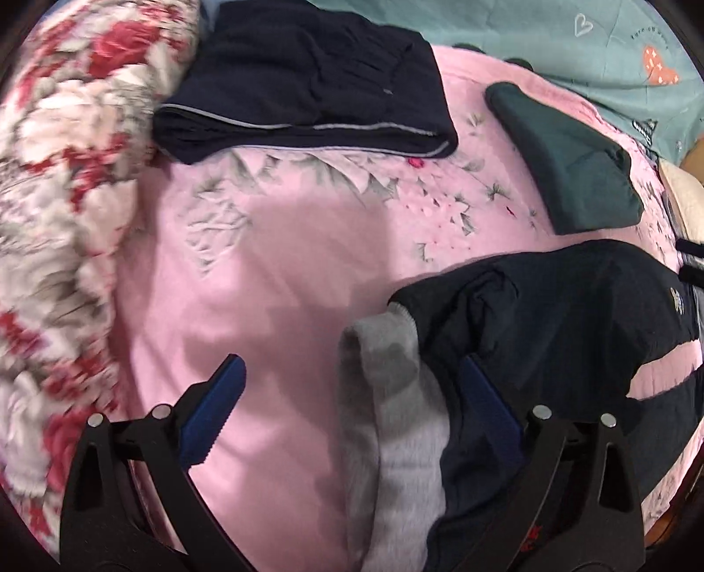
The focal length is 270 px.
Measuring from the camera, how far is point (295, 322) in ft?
0.503

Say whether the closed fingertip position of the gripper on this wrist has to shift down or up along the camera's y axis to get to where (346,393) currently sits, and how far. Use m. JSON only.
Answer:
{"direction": "down", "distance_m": 0.026}

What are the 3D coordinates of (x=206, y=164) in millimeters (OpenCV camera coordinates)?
(-119, -94, 184)

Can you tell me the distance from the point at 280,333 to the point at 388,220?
101mm

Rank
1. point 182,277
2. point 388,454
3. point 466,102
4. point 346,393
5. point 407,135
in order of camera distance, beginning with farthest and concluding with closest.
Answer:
point 466,102 > point 407,135 > point 182,277 > point 346,393 > point 388,454

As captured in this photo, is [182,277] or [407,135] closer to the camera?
[182,277]

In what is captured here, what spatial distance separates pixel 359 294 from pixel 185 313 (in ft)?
0.367

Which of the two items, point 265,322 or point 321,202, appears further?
point 321,202

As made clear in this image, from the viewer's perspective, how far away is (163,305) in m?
0.150

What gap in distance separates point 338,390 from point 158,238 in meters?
0.171

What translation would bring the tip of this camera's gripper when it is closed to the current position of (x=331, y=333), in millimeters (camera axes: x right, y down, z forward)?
(-11, -4, 23)

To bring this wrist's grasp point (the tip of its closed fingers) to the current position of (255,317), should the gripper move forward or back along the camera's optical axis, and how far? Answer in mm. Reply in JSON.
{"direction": "forward", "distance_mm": 21}

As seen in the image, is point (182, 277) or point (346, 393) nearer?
point (346, 393)

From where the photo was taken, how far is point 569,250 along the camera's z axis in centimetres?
17.8

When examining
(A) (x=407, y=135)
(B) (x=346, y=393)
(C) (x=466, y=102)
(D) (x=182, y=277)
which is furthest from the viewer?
(C) (x=466, y=102)

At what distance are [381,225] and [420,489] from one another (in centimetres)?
16.5

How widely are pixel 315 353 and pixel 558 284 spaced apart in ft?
0.589

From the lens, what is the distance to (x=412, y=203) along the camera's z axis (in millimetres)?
185

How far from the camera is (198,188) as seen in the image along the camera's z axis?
17.8cm

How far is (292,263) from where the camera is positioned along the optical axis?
164 millimetres

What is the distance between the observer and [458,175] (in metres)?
0.200

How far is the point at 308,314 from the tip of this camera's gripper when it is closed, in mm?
38

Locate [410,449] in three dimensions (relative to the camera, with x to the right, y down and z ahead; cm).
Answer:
(3.0, 8.6, 11.6)

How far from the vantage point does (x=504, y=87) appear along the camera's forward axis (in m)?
0.215

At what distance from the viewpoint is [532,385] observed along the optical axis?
13.6cm

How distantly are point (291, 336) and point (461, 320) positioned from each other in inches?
3.76

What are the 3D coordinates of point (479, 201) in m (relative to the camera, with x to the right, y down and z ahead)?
(0.102, -0.063, 0.194)
